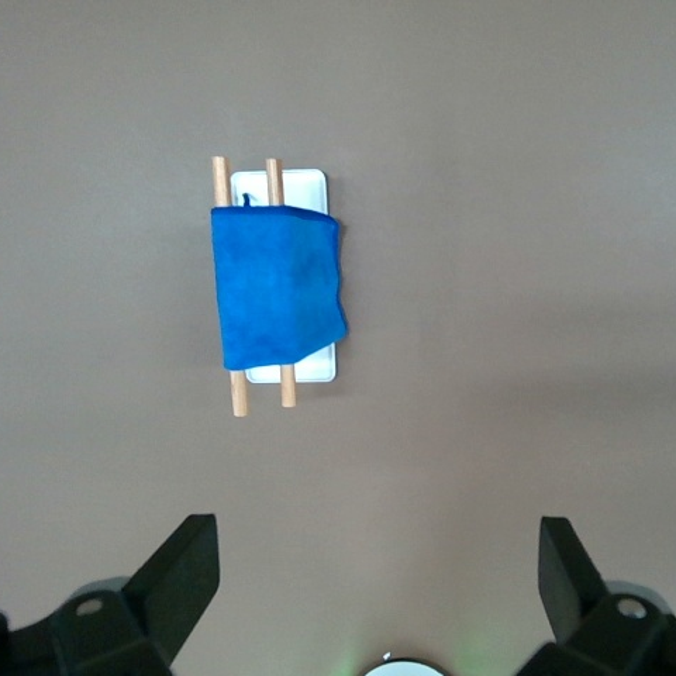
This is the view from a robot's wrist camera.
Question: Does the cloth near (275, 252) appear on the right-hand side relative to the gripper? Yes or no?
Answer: No

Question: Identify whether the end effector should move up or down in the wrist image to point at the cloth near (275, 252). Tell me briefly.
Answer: Should be up.

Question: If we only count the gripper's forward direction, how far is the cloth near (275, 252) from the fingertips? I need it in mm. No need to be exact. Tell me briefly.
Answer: About 356 mm, forward only.

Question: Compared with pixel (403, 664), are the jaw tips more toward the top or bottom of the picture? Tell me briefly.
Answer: The jaw tips are closer to the top edge than pixel (403, 664).

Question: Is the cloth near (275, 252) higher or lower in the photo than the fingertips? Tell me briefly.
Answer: In the photo, the cloth near (275, 252) appears higher than the fingertips.

